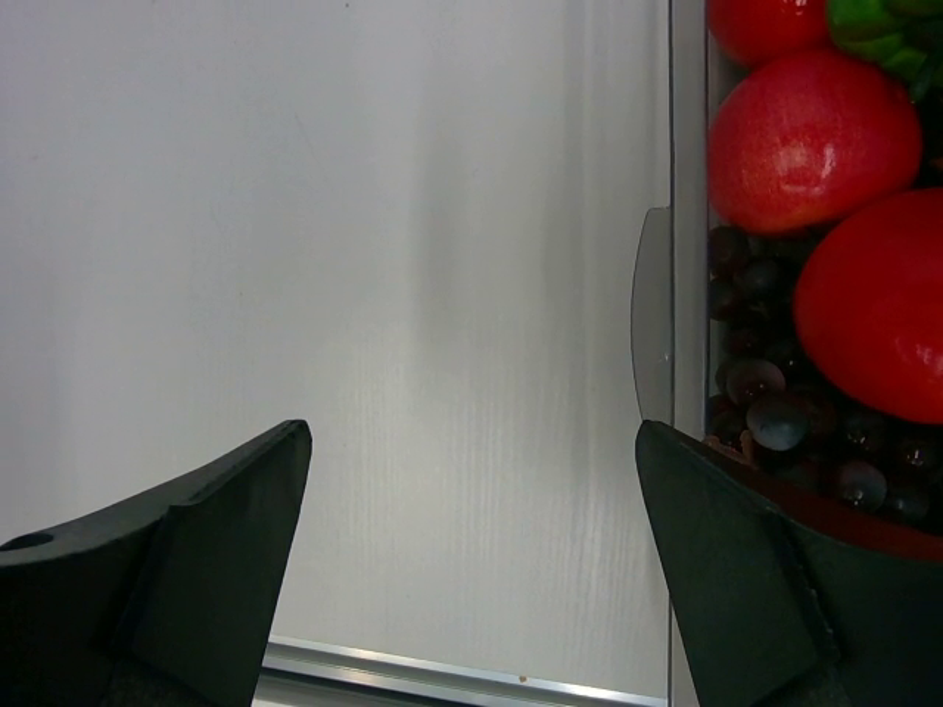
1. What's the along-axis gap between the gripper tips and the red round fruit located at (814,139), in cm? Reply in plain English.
The along-axis distance from the fingertips to the red round fruit located at (814,139) works out to 11.9 cm.
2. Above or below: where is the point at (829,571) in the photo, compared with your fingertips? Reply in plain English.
In the photo, the point at (829,571) is below the fingertips.
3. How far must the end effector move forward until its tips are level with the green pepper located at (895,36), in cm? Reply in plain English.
In the gripper's forward direction, the gap from the tips to the green pepper located at (895,36) measures 12.5 cm.
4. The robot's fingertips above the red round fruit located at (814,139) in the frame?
No.
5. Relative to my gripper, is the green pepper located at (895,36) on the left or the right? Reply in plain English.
To grasp the green pepper located at (895,36), the jaws have to slide right.
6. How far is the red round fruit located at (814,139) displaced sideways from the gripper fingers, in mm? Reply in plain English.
The sideways correction needed to align the end effector with the red round fruit located at (814,139) is 129 mm to the right.
